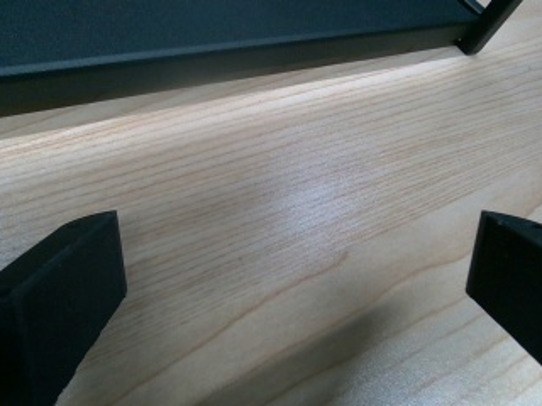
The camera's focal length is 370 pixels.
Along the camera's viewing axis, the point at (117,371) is 8.7 centimeters out.
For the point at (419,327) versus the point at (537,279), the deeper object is the point at (419,327).
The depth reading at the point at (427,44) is 18.3 centimeters.
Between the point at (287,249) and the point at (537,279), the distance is 6.2 centimeters.
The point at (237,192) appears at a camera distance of 11.9 centimeters.
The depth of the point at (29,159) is 10.5 centimeters.
